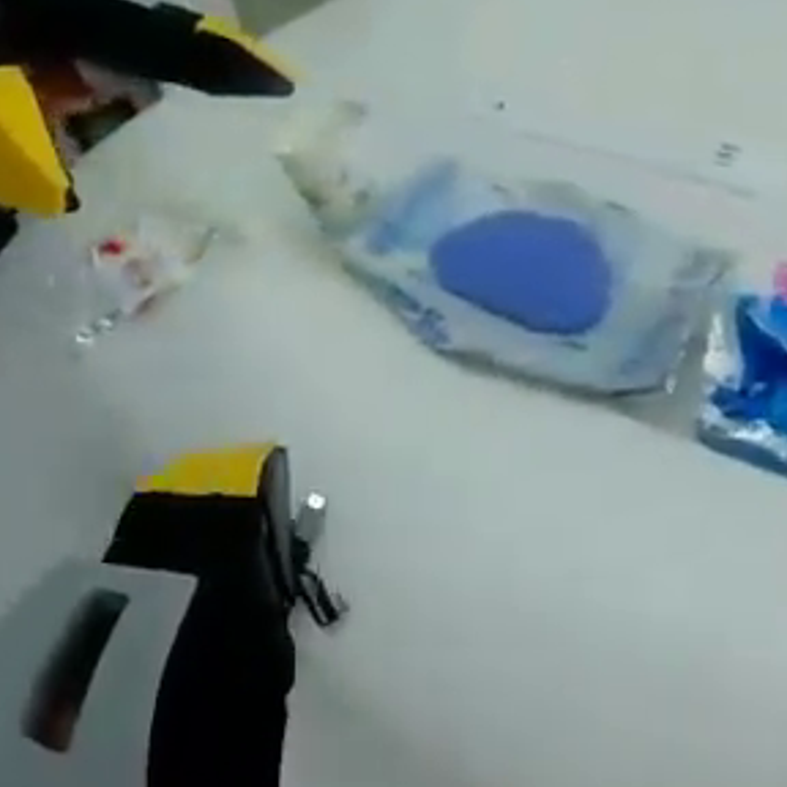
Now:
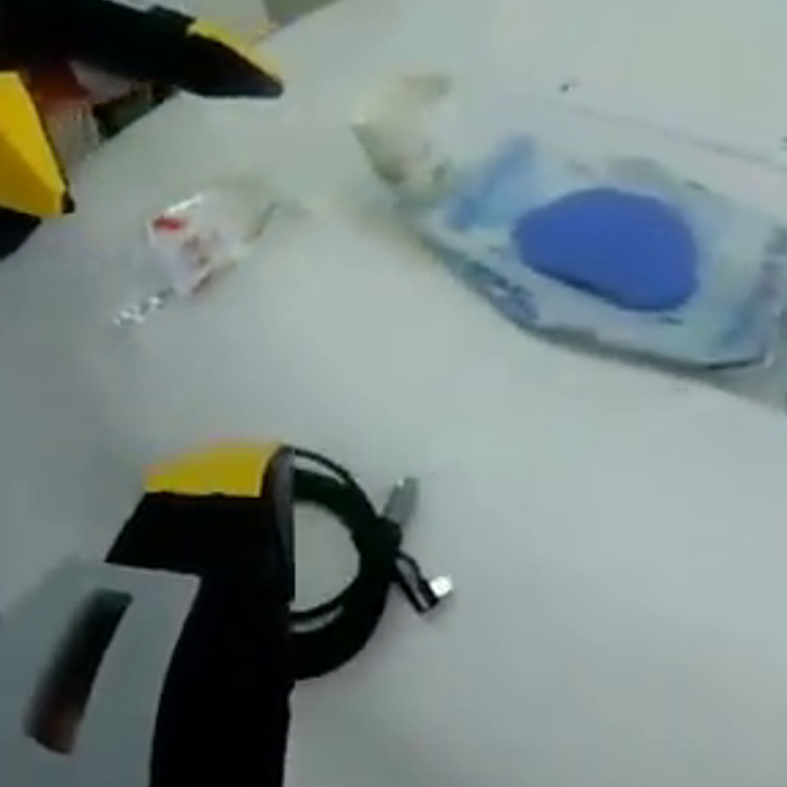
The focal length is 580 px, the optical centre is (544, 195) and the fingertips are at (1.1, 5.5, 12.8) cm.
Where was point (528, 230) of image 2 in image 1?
[444, 254]
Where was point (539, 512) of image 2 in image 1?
[440, 533]
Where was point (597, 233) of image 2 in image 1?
[511, 257]
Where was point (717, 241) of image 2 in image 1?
[629, 265]
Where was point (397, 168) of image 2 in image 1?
[319, 193]
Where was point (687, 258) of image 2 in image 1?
[598, 281]
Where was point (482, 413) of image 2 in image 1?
[391, 435]
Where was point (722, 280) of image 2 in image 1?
[631, 304]
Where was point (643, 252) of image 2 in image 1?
[555, 276]
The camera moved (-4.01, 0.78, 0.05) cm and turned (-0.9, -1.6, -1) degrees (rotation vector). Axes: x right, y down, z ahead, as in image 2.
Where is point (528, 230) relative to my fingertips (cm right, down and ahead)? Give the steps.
In image 1: (444, 254)
Lens distortion: small
Corrected for the turn = (444, 254) rotated by (0.9, 1.6, 1) degrees = (460, 243)
Shift in x = 460 - 528 = -68 px
Pixels from centre = 460 - 544 = -84 px
Depth = (focal length * move right - pixels from centre * move ahead) / shift = (580 * (-4.01) - (-84) * 0.05) / (-68) = (-2325.8 - (-4.2)) / (-68) = -2321.6 / (-68) = 34.1 cm
Right of the camera = (x - centre x) * depth / focal length = (528 - 544) * 34.1 / 580 = -0.9 cm
Down from the camera = (y - centre y) * depth / focal length = (230 - 195) * 34.1 / 580 = 2.1 cm
From the fingertips = (right, down, depth) - fingertips = (-0.9, 2.1, 34.1) - (1.1, 5.5, 12.8) = (-2.0, -3.4, 21.3) cm
Between the fingers? no
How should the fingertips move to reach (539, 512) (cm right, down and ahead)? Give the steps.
In image 1: (440, 533)
Lens distortion: too large to triangulate
Estimated depth ≈ 21.7 cm
Right of the camera ≈ -0.2 cm
Down from the camera ≈ 13.3 cm
From the fingertips = (right, down, depth) - fingertips = (-0.2, 13.3, 21.7) - (1.1, 5.5, 12.8) = (-1.3, 7.8, 8.9) cm
Between the fingers? no
